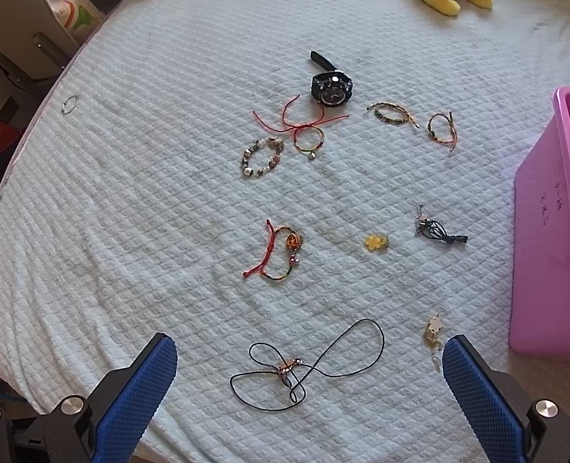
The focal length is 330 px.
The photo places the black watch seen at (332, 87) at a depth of 49.5 cm.
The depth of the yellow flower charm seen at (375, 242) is 42.9 cm.
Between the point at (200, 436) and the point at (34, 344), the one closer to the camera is the point at (200, 436).
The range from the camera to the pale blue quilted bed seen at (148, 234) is 47.0 cm.
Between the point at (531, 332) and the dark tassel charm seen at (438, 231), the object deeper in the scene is the dark tassel charm seen at (438, 231).
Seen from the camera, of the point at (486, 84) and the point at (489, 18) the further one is the point at (489, 18).
